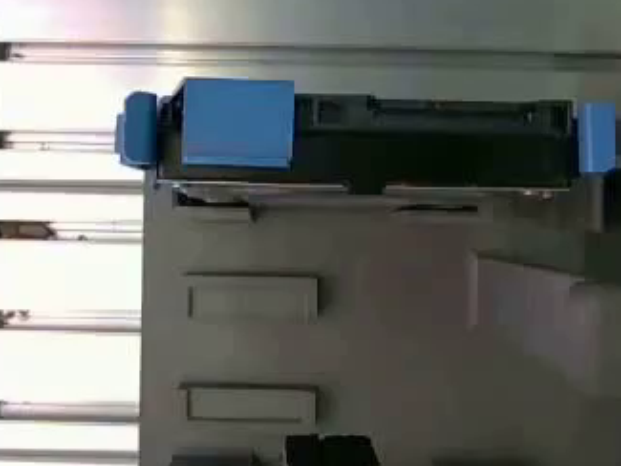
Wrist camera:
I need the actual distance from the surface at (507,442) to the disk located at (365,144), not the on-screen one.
20cm
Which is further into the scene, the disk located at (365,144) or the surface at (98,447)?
the surface at (98,447)
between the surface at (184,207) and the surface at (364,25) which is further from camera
the surface at (364,25)
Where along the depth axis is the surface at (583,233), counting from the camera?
33cm
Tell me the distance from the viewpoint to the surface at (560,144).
18cm
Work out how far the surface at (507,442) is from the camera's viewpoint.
34cm
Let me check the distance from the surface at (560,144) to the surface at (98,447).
24cm
